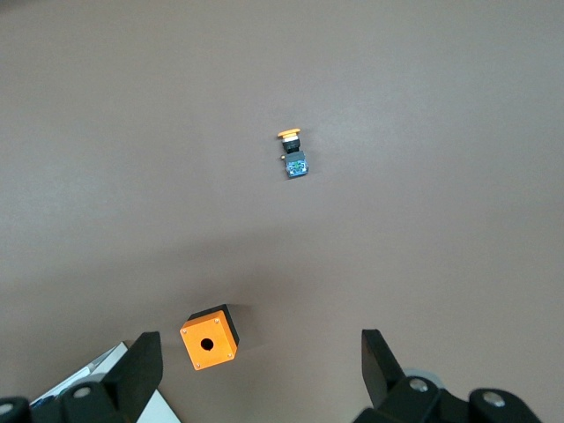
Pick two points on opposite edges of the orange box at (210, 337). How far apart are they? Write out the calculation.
True size: about 8.4 cm
Endpoints: (185, 346), (234, 330)
Apparent size = sqrt((234 - 185)^2 + (346 - 330)^2) = 52 px
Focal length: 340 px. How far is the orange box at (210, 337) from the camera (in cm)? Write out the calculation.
Depth = focal length * true size / apparent size = 340 * 8.4 / 52 = 54.9 cm
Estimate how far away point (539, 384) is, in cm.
62.3
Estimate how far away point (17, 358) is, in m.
0.64
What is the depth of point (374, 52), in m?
0.57
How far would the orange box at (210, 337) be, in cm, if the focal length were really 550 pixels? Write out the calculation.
Depth = focal length * true size / apparent size = 550 * 8.4 / 52 = 88.8 cm
